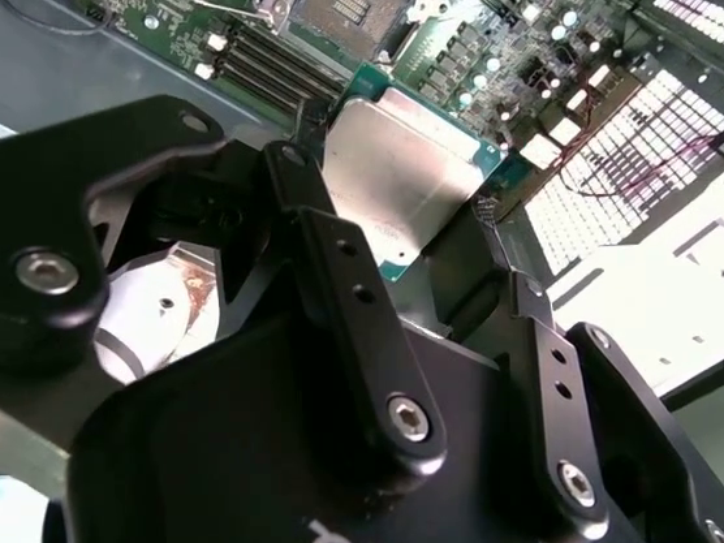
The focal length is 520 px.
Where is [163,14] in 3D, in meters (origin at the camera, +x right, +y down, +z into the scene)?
(-0.122, -0.158, 0.317)

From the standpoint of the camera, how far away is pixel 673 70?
0.289 metres

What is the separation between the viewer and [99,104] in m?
0.341

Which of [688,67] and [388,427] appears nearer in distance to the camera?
[388,427]

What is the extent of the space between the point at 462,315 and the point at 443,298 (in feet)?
0.038

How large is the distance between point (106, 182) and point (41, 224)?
15mm

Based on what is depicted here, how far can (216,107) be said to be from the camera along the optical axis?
34.6cm

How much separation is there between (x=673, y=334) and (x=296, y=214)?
0.533m

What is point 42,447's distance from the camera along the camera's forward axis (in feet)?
0.194

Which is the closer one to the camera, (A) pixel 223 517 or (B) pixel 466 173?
(A) pixel 223 517

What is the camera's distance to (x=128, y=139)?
9.1 cm

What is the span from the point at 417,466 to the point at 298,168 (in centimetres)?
7.0

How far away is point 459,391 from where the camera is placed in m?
0.090

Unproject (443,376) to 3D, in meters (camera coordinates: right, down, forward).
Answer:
(0.014, 0.019, 0.091)

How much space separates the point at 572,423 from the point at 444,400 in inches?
0.88

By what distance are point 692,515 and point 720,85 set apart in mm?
240

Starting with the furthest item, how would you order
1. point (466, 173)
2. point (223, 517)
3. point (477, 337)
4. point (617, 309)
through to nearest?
point (617, 309), point (466, 173), point (477, 337), point (223, 517)

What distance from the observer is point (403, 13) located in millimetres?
314

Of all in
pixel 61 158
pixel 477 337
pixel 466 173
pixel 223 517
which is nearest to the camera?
pixel 223 517

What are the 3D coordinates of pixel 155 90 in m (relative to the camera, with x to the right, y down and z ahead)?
(-0.136, -0.120, 0.340)

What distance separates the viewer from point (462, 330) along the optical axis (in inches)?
5.45

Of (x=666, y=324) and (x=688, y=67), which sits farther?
(x=666, y=324)

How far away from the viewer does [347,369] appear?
2.78 inches
